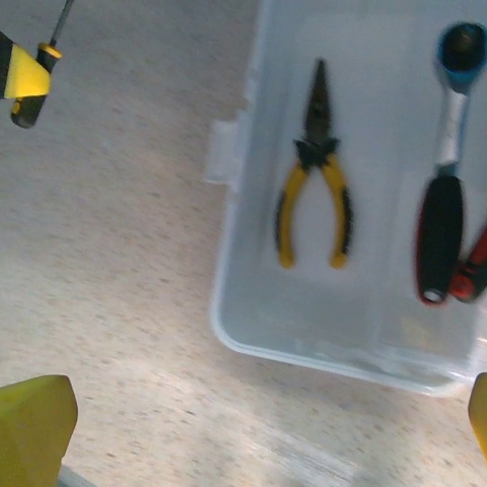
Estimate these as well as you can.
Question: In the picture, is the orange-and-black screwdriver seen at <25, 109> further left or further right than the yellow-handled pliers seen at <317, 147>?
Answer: Left.

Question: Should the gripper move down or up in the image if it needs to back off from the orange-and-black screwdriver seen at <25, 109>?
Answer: Down.

